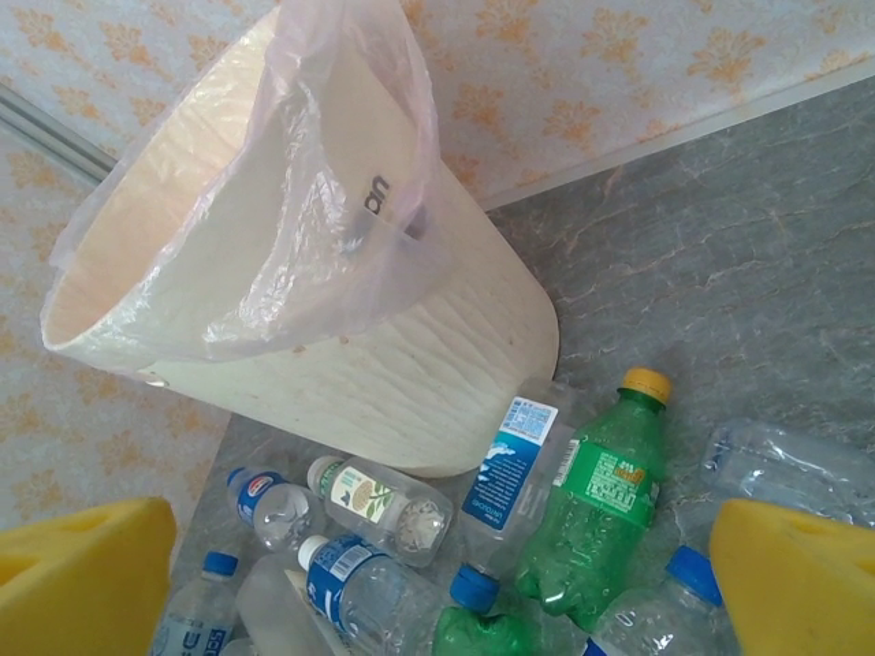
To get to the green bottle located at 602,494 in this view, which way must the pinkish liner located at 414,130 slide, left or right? right
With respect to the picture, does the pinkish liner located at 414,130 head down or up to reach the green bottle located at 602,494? down
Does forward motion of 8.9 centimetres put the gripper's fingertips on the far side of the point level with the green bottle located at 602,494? no
